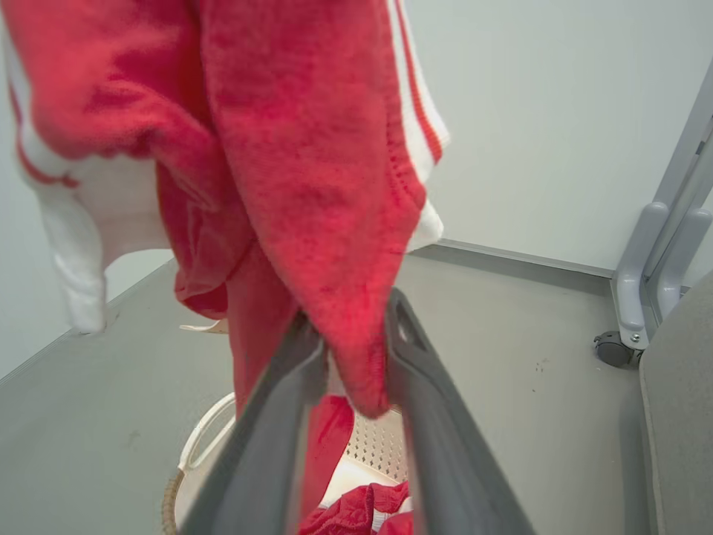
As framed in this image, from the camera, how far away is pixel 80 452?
0.550 metres

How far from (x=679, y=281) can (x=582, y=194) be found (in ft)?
0.782

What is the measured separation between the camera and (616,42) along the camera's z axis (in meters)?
0.559

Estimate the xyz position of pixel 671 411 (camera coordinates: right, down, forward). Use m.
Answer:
(0.344, 0.157, 0.400)

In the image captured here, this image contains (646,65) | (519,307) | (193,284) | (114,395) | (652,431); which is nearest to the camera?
(193,284)

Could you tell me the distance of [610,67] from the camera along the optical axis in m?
0.579

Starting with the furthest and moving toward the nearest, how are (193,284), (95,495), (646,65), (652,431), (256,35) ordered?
(646,65) → (95,495) → (652,431) → (193,284) → (256,35)

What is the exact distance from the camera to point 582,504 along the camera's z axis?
0.474m

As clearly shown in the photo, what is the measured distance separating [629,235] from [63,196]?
854mm

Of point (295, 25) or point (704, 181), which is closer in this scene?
point (295, 25)

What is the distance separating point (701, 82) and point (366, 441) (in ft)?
2.366

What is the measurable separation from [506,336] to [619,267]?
0.264m

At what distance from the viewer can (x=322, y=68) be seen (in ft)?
0.240

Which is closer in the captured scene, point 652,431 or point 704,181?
point 652,431

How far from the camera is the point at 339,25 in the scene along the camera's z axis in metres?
0.073

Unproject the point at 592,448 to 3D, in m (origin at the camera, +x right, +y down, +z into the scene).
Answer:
(0.342, 0.263, 0.534)

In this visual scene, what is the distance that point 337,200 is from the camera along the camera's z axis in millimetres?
82

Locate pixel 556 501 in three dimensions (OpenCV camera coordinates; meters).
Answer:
(0.262, 0.307, 0.479)

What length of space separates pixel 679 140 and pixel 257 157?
0.774 meters

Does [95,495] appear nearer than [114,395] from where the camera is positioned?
Yes

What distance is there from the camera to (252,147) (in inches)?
2.93

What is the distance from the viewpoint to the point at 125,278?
0.731m

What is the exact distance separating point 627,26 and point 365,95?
69.7 cm
